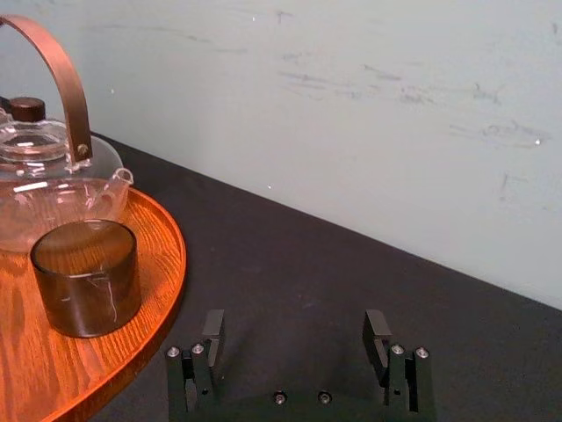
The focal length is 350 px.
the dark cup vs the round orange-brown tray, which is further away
The dark cup
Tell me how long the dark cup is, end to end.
8.5cm
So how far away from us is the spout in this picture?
30.3cm
